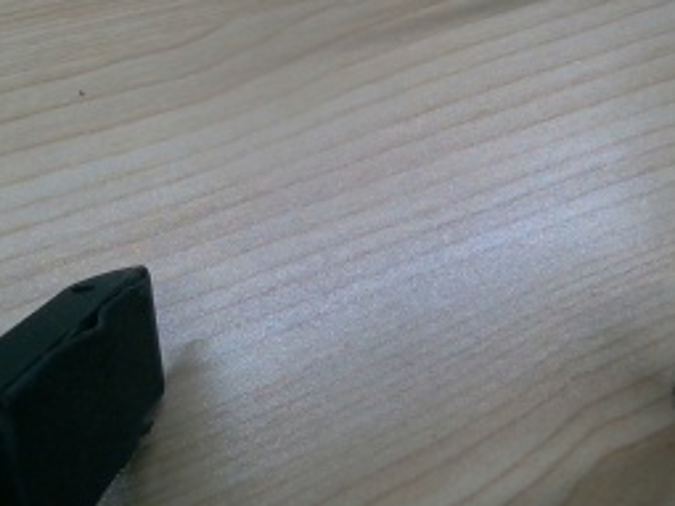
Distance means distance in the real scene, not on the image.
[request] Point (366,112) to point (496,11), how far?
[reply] About 4.6 centimeters
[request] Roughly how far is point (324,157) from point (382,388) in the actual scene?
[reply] About 5.1 centimeters
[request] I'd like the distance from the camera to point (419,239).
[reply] About 11.4 centimeters
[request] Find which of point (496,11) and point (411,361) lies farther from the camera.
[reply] Point (496,11)
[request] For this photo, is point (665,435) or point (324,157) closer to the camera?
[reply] Point (665,435)
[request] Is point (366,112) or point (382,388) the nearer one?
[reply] Point (382,388)
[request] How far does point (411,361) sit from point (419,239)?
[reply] About 2.5 centimeters
